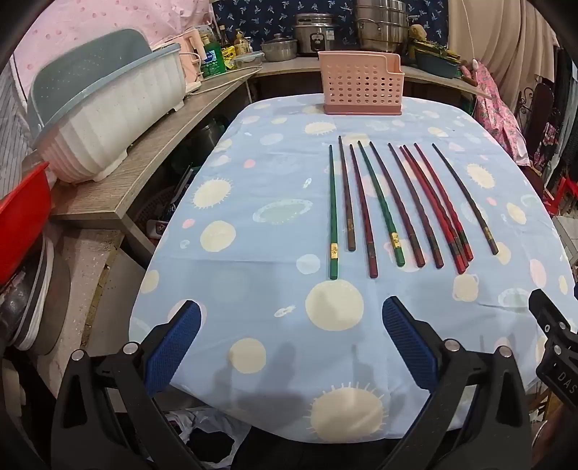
### how about pixel (130, 314), is it farther than 560 mm from the camera
1: Yes
2: No
2

### how about pixel (386, 315), is it farther than 250 mm from the camera
1: No
2: Yes
1

### how about pixel (274, 329), is it farther than 130 mm from the camera
1: No
2: Yes
2

### how about pixel (223, 86), is it farther than 300 mm from the camera
1: Yes
2: No
1

### how about pixel (143, 352), is it farther than 30 mm from the camera
1: Yes
2: No
1

